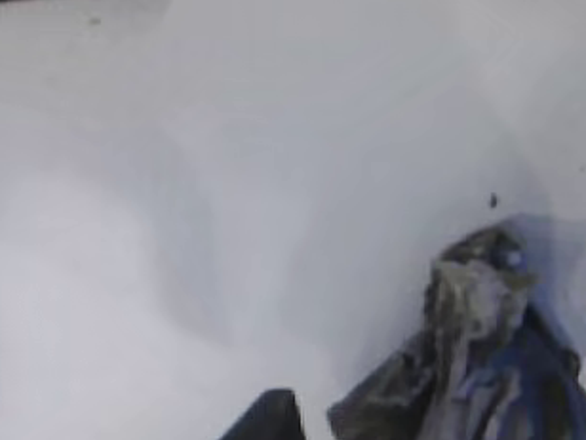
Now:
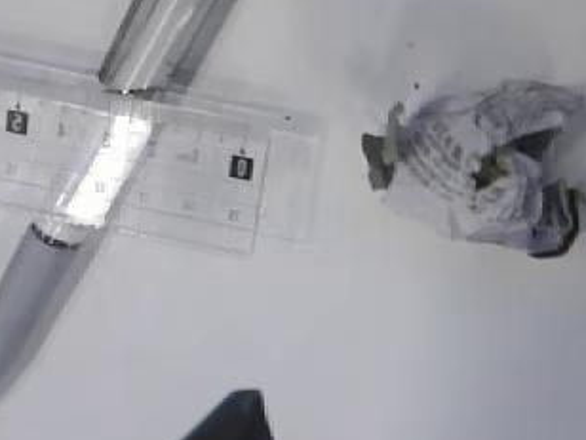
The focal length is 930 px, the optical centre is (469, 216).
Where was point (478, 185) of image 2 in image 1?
out of view
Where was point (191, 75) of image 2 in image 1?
out of view
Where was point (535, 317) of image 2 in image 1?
[95, 129]
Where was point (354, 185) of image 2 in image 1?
out of view
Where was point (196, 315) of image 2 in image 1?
out of view
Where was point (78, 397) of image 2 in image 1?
out of view
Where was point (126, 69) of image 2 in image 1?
out of view
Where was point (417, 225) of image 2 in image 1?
out of view
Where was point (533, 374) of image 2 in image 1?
[113, 222]
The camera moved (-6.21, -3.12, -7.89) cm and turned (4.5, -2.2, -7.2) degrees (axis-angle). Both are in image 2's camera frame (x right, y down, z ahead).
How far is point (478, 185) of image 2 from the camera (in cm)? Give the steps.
Match in image 1: out of view, so can't triangulate
Estimated depth ≈ 18.6 cm
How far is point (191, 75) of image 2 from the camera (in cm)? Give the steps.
Match in image 1: out of view, so can't triangulate
Estimated depth ≈ 21.4 cm
